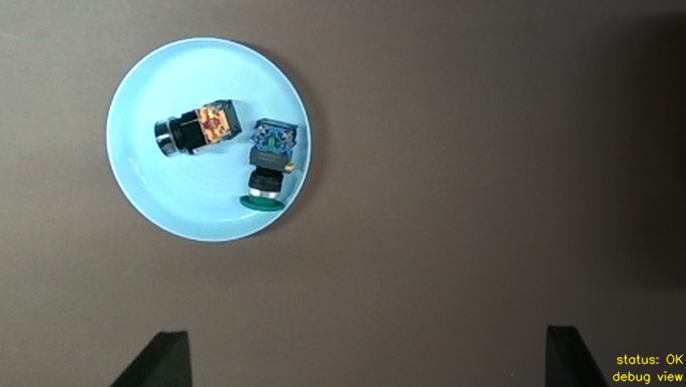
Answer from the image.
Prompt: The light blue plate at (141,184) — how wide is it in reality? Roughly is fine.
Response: Best guess: 185 millimeters.

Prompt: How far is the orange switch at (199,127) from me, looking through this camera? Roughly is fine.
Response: Roughly 524 millimeters from the viewpoint.

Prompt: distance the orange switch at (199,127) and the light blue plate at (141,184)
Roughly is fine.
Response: About 91 millimeters.

